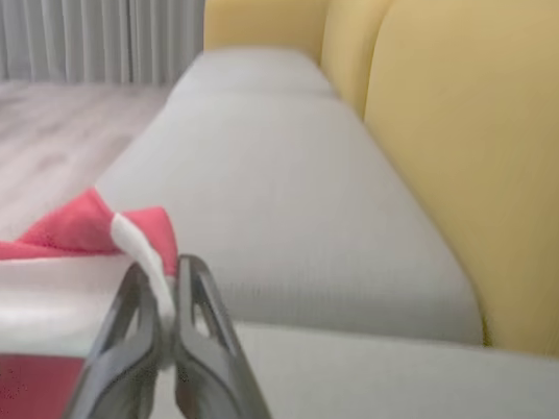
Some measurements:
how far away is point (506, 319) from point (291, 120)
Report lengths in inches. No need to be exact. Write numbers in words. twenty-nine inches
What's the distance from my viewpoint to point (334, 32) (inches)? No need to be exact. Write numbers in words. ninety-one inches
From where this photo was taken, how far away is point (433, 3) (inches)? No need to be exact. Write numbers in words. forty-four inches
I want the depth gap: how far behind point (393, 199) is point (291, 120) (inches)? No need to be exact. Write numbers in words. sixteen inches
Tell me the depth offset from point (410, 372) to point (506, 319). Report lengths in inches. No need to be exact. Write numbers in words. eight inches
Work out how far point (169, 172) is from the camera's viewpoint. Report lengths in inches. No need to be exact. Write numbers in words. thirty-four inches
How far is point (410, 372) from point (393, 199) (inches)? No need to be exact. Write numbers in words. eighteen inches
